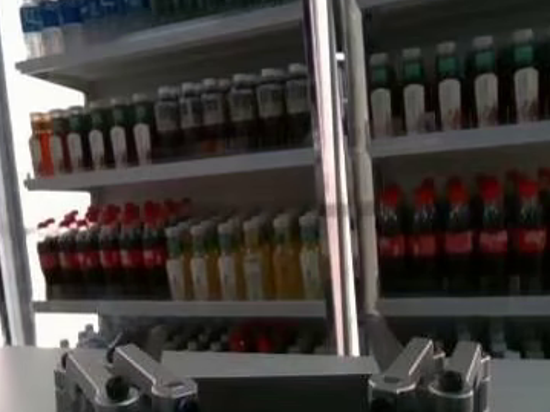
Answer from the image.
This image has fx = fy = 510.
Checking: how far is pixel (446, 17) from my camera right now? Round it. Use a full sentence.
The estimated depth of pixel (446, 17) from the camera is 1.3 m.
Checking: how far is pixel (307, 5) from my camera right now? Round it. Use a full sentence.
The estimated depth of pixel (307, 5) from the camera is 1.1 m.
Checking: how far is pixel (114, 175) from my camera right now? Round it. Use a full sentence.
The estimated depth of pixel (114, 175) from the camera is 1.4 m.
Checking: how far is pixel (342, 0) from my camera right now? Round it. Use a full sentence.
The estimated depth of pixel (342, 0) from the camera is 1.1 m.
